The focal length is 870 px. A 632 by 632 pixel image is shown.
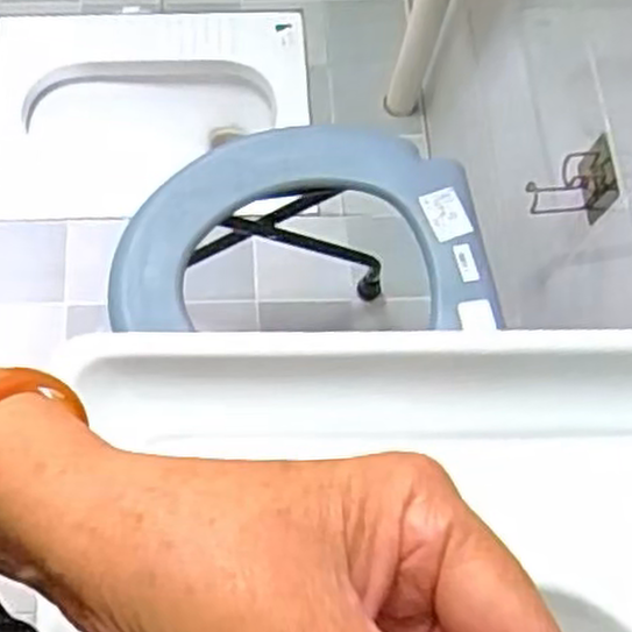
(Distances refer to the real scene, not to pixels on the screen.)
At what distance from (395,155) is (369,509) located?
2.642ft

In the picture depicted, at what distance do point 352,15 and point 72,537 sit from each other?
1.563m

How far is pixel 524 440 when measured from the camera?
1.816ft

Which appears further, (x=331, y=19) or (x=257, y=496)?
(x=331, y=19)

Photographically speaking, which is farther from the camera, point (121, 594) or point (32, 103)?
point (32, 103)

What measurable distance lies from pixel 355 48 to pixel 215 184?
752 mm

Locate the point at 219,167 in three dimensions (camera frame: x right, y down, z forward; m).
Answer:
(-0.110, -0.168, 0.959)

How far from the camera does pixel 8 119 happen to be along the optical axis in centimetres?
155.8

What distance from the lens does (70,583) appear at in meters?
0.200

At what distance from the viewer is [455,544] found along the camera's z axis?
0.198 metres

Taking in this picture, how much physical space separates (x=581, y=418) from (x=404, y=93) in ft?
3.610

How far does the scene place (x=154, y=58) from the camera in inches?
62.42

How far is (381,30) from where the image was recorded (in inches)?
62.68

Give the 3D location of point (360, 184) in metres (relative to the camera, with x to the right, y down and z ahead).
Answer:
(0.047, -0.148, 0.971)

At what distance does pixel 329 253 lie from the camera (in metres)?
1.245

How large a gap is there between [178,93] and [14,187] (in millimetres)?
363

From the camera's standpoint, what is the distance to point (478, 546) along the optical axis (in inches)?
7.85

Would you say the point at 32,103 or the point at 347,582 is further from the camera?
the point at 32,103

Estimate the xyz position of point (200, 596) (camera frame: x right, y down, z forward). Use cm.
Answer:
(-2.5, 5.8, 18.3)

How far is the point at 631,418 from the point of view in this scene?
55.2cm

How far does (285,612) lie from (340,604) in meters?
0.013
